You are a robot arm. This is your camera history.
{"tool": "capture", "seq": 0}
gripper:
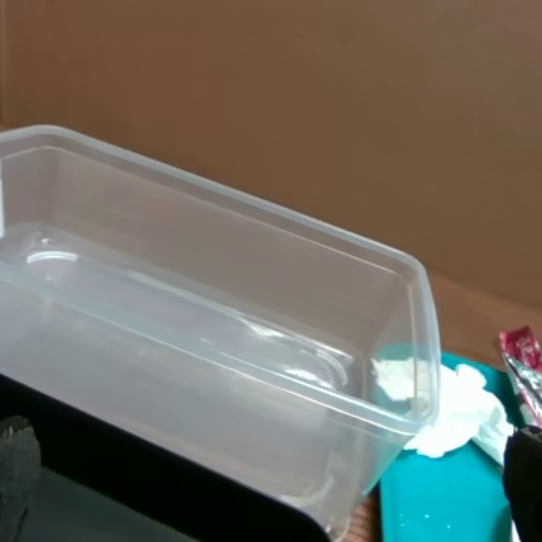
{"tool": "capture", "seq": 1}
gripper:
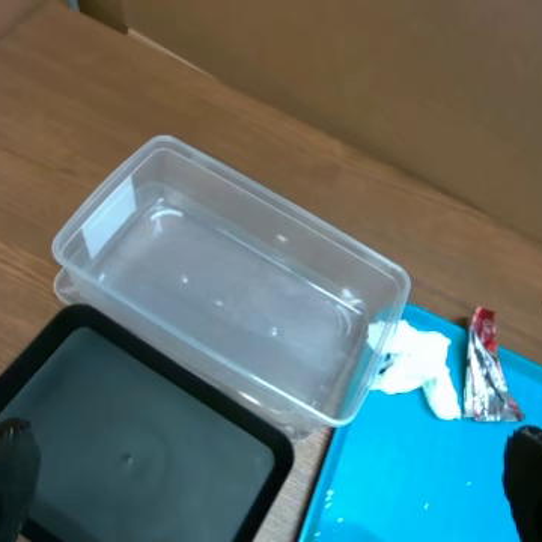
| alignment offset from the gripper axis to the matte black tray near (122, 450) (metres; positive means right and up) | -0.14, -0.28 |
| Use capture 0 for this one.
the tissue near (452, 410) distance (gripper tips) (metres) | 0.29 |
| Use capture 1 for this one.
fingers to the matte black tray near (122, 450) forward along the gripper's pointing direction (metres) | 0.27 |
